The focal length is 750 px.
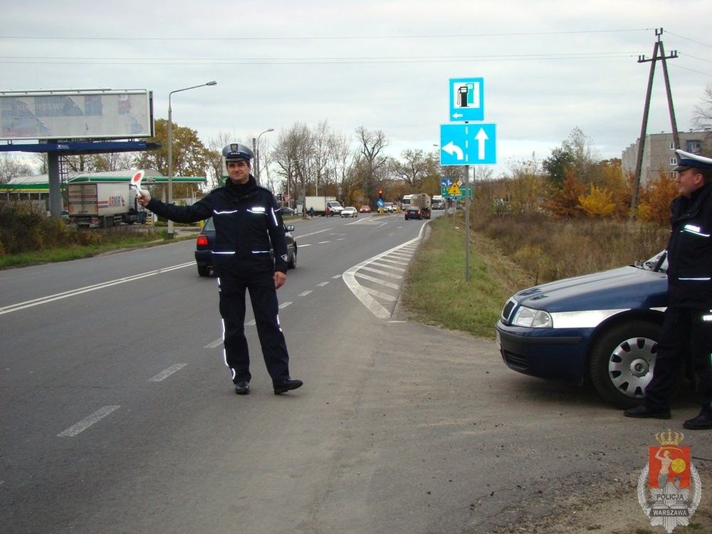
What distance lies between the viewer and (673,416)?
550 centimetres

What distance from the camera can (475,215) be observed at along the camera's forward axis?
4953cm

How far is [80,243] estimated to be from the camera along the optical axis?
103 feet

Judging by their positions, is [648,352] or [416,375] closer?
[648,352]

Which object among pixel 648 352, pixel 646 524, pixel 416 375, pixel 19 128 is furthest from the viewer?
pixel 19 128

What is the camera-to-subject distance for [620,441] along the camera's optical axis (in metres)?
4.97

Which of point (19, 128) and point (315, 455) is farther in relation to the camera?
point (19, 128)

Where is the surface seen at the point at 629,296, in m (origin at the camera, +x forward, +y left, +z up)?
(5.77, -2.11, -0.23)

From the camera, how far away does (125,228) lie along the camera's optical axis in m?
39.7

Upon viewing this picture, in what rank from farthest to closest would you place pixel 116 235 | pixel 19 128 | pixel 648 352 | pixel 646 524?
pixel 19 128
pixel 116 235
pixel 648 352
pixel 646 524

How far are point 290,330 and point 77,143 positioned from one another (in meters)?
40.8

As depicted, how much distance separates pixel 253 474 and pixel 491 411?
211cm

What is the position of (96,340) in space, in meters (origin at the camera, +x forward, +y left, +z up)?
(9.27, 3.22, -0.91)

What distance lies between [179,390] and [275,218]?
1.80m

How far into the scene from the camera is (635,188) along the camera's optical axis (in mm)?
39188

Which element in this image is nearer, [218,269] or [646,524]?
[646,524]

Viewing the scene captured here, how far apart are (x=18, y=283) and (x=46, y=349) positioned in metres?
9.40

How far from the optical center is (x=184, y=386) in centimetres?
687

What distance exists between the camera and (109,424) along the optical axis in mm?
5660

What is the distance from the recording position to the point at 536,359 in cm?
596

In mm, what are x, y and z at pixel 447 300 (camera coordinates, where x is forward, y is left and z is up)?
(12039, -1473, -544)

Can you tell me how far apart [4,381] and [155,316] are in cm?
420

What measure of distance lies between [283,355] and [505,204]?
44309mm
